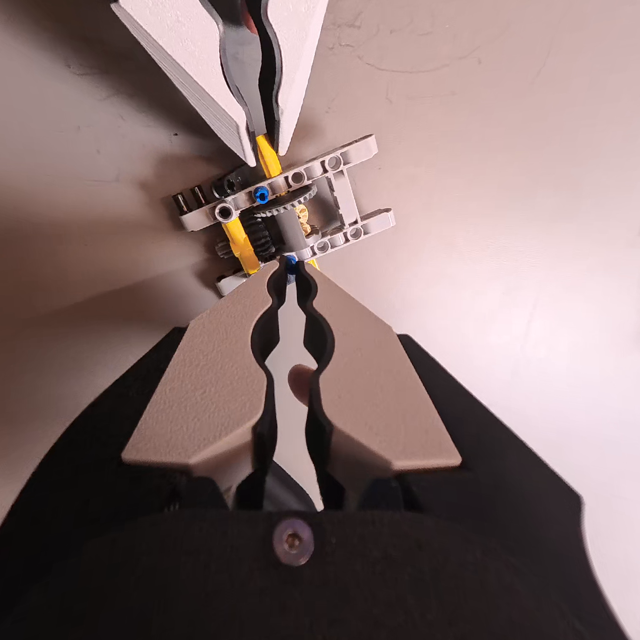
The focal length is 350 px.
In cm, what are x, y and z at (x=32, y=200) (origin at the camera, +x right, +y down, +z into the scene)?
(-12.1, -5.0, 13.5)

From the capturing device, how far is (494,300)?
0.21 metres

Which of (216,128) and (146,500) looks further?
(216,128)

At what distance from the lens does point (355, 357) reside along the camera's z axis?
0.291ft

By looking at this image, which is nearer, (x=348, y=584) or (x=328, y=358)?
(x=348, y=584)

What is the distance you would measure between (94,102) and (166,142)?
30mm

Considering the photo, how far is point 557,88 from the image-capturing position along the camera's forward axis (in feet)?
0.58

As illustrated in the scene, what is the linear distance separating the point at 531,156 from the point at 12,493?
0.31 meters

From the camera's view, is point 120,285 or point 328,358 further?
point 120,285

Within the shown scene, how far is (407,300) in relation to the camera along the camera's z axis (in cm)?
19.2

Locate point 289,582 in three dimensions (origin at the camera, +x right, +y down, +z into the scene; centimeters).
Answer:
(-0.4, 3.4, 4.8)

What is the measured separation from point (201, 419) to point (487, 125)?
188mm

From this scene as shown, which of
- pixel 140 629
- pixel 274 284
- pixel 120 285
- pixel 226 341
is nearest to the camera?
pixel 140 629

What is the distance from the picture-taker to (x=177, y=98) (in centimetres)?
13.7

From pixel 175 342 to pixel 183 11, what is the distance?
0.09 meters

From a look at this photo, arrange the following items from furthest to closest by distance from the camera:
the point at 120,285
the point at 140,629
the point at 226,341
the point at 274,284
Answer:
the point at 120,285, the point at 274,284, the point at 226,341, the point at 140,629

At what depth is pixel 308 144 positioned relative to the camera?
0.15 meters

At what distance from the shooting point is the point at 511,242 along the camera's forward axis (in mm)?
196

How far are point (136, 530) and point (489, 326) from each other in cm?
20.3

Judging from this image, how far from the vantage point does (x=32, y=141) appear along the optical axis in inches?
5.07

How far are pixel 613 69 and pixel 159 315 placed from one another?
25.7 cm

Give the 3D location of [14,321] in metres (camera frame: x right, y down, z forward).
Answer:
(-0.137, 0.000, 0.147)

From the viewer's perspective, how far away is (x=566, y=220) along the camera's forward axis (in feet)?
0.66
